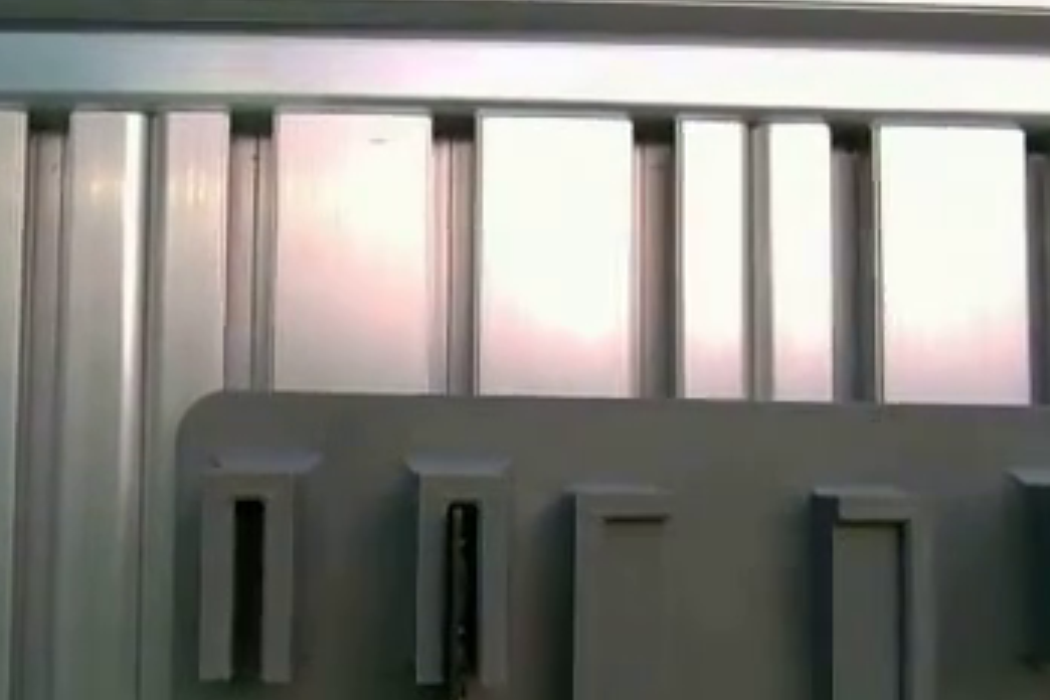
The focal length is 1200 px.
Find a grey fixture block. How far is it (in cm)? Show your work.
Pixel: (876, 662)
Opposite edges: (816, 656), (933, 656)
Apparent size = 933 - 816 = 117 px
Real size ≈ 2.0 cm
Depth = focal length × real size / apparent size = 1200 × 2.0 / 117 = 20.5 cm
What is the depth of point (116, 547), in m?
0.228
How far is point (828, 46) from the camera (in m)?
0.240
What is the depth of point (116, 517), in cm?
22.8
